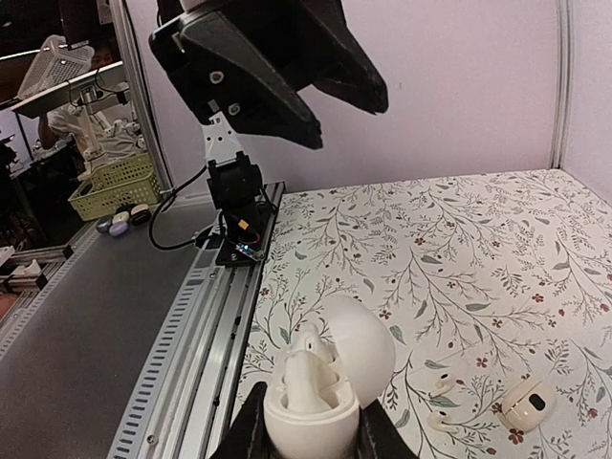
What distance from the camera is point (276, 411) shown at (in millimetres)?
66

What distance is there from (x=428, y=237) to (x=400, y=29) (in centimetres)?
43.4

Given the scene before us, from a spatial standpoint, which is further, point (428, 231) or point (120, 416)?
point (428, 231)

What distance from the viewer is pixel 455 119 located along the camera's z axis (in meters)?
0.668

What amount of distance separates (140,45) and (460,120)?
2.484ft

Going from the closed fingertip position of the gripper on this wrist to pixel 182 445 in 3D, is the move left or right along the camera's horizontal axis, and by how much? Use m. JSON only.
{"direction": "left", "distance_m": 0.128}

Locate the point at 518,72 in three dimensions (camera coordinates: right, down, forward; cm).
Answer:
(49.4, -36.3, 59.1)

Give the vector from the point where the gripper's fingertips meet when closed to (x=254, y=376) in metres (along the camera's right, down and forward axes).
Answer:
(-0.059, 0.112, 0.239)

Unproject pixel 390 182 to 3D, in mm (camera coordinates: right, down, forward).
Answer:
(199, -108, 757)

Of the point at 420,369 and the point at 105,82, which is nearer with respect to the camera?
the point at 420,369

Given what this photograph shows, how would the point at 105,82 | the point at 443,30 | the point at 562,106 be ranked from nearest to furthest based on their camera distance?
the point at 443,30
the point at 562,106
the point at 105,82

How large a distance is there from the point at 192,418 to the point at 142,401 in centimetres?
7.4

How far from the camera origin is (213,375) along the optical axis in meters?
0.339

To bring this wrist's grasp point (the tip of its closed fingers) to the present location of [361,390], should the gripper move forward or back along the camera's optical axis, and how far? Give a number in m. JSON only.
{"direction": "back", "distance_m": 0.022}

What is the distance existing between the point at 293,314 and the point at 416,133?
19.95 inches

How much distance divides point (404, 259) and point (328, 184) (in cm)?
35.0

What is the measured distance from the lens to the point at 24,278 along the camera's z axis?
53.8 cm

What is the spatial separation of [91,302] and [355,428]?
578 millimetres

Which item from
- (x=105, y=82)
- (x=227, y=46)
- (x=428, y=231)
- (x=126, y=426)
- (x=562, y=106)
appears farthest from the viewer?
(x=105, y=82)

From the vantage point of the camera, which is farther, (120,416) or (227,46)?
(120,416)

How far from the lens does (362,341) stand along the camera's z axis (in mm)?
77

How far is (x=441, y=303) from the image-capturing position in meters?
0.378

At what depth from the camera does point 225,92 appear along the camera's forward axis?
146mm

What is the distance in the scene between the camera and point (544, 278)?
37.0cm

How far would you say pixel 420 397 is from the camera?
27.9 cm

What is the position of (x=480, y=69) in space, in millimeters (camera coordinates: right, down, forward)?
(388, -354, 601)

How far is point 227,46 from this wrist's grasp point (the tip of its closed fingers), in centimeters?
13.0
